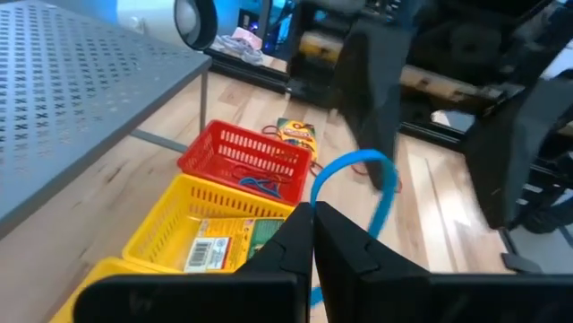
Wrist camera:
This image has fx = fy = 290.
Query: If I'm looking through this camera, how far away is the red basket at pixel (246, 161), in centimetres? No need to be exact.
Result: 44 centimetres
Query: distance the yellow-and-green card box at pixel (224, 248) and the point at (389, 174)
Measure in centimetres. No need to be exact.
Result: 23 centimetres
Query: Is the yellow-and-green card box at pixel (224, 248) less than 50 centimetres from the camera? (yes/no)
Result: yes
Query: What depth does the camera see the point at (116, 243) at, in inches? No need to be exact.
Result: 12 inches
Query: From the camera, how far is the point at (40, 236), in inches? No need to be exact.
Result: 12 inches
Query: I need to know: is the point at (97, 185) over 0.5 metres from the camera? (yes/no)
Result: no
